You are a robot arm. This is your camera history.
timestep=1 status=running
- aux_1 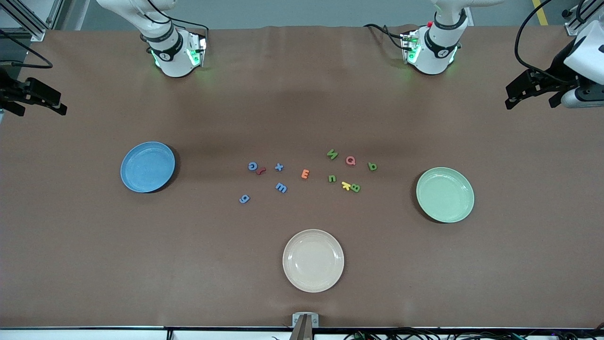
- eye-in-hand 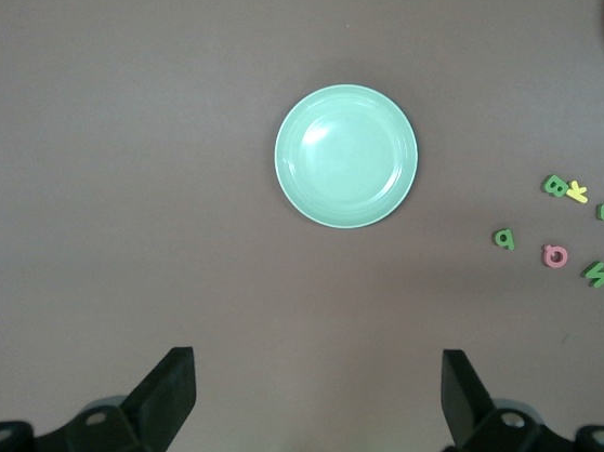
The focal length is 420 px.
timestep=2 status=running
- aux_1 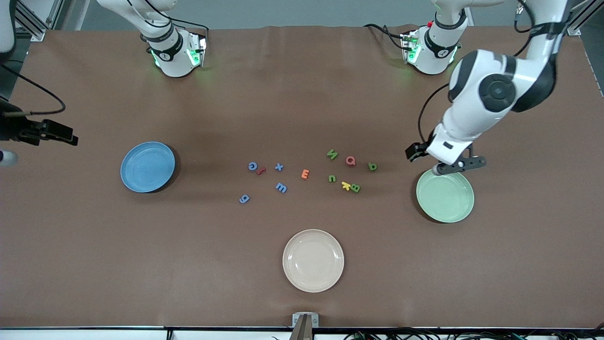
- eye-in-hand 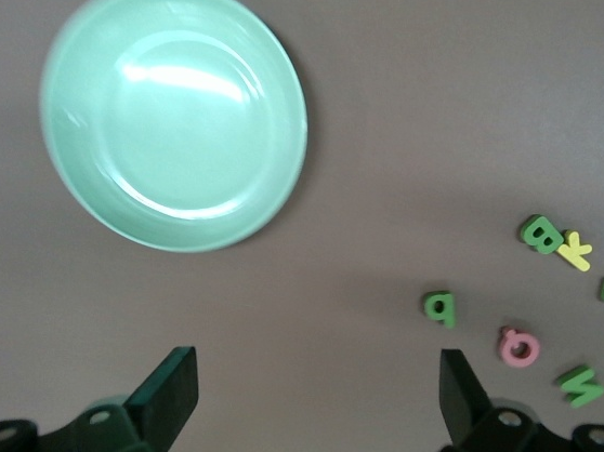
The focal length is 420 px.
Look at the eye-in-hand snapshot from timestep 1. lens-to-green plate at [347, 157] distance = 0.608m.
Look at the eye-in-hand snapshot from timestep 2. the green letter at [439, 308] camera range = 0.370m.
